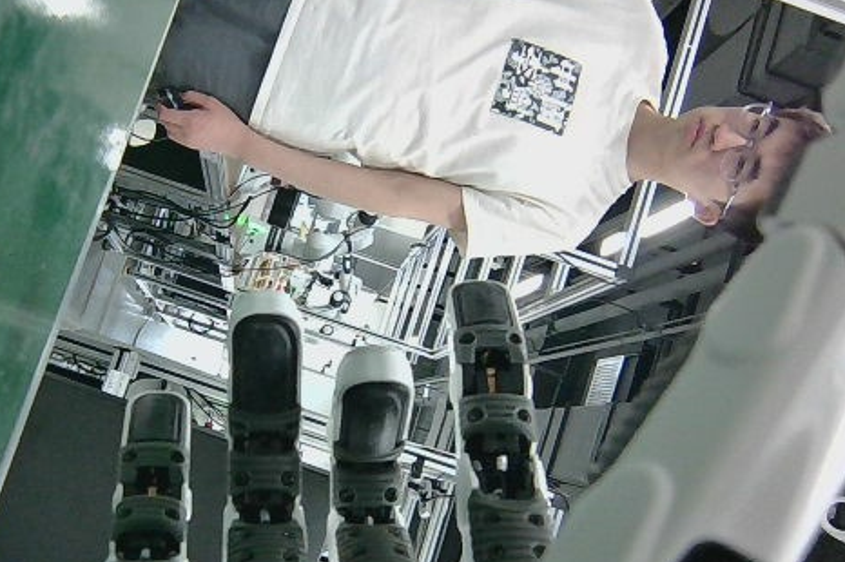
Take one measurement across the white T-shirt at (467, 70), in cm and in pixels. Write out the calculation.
True size ≈ 57.1 cm
Endpoints: (290, 5), (627, 130)
Size in pixels = √((627 − 290)² + (130 − 5)²) = 359 px
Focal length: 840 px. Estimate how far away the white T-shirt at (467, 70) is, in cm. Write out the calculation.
Depth = focal length × true size / size in pixels = 840 × 57.1 / 359 = 133.6 cm
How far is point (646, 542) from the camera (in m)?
0.085
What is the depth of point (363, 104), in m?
1.291
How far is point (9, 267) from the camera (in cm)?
18.3
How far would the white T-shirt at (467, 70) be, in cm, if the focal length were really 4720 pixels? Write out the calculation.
Depth = focal length × true size / size in pixels = 4720 × 57.1 / 359 = 750.7 cm
